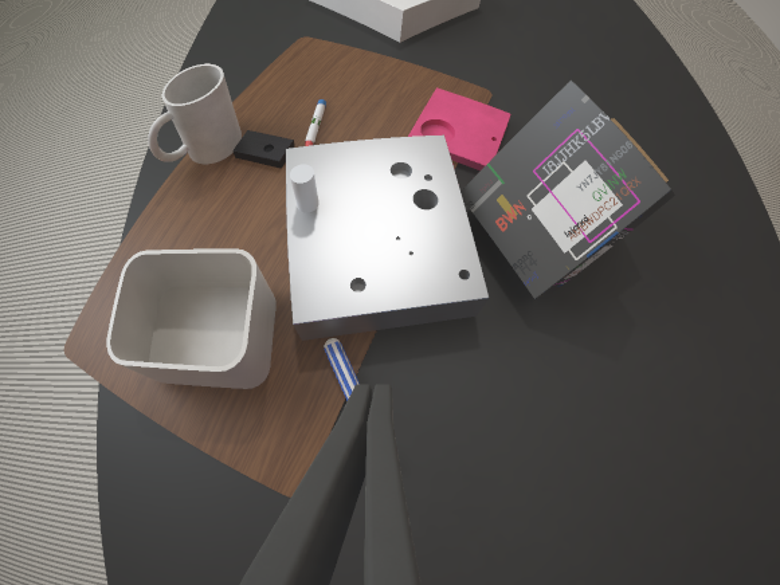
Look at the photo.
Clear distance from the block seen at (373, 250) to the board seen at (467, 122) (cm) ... 1.1
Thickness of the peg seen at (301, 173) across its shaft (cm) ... 2.0
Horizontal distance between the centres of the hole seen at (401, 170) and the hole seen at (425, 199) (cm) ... 4.0
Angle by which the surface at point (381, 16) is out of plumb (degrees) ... 0
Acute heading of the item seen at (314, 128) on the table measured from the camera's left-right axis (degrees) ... 85
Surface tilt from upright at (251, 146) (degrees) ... 88
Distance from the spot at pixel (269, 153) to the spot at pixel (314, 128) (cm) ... 6.1
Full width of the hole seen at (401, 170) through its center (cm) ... 2.1
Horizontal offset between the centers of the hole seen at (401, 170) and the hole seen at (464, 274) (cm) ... 11.9
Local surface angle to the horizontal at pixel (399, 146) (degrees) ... 0
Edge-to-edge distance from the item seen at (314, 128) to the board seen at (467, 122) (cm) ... 10.2
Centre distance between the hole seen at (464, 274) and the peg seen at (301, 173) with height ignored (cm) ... 15.1
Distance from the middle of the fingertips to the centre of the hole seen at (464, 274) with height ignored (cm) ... 14.9
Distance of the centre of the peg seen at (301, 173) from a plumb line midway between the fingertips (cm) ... 20.5
